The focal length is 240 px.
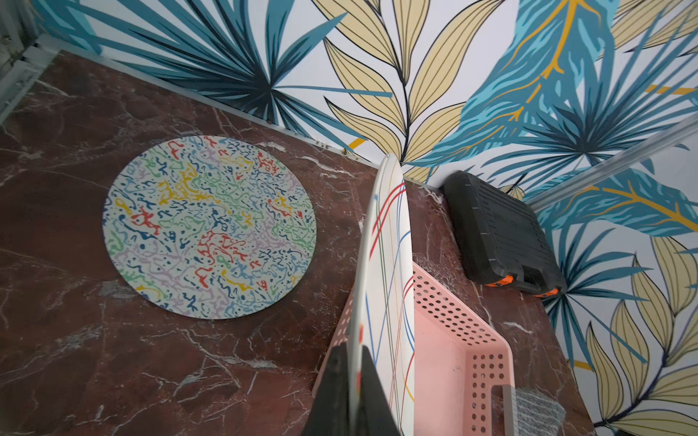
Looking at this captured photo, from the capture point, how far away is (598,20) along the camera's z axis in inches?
15.57

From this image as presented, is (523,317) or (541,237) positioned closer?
(523,317)

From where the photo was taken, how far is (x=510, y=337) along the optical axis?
0.57 metres

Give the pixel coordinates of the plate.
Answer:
(393, 271)

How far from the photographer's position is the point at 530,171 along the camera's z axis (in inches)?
28.03

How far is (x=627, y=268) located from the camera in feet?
2.08

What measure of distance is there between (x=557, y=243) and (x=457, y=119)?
0.56 m

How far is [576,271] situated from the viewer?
722 millimetres

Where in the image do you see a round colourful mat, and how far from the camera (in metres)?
(209,226), 0.325 metres

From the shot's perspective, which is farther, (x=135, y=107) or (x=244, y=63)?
(x=244, y=63)

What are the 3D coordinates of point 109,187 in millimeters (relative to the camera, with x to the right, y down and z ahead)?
(-284, -33, 290)

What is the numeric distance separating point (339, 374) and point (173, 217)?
1.044ft

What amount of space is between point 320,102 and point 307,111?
32mm

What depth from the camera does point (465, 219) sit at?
606mm

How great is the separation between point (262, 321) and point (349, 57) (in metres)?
0.40

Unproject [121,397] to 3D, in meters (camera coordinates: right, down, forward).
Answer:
(-0.209, 0.156, 0.225)

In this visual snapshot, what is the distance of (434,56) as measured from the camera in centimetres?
41.8

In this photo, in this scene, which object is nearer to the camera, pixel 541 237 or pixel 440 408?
pixel 440 408

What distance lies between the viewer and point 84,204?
0.27m
